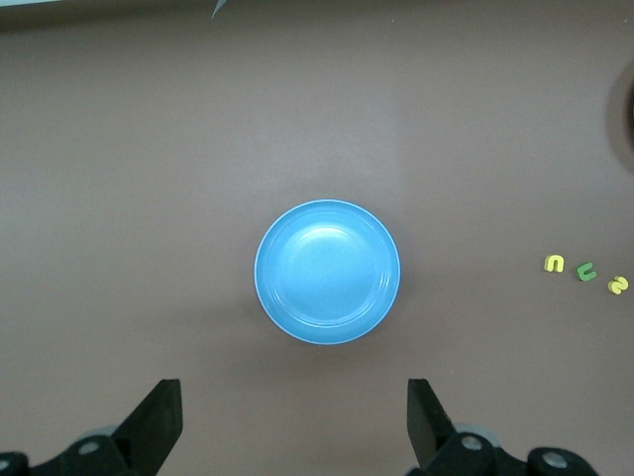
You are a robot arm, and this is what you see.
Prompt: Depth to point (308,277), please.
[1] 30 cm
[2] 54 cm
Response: [2]

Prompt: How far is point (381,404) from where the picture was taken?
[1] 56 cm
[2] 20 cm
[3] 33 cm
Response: [1]

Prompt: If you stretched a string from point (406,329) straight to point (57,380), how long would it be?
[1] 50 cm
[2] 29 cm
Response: [1]

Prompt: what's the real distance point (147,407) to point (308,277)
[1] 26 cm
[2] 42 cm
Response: [2]

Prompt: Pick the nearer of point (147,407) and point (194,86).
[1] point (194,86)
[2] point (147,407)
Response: [2]

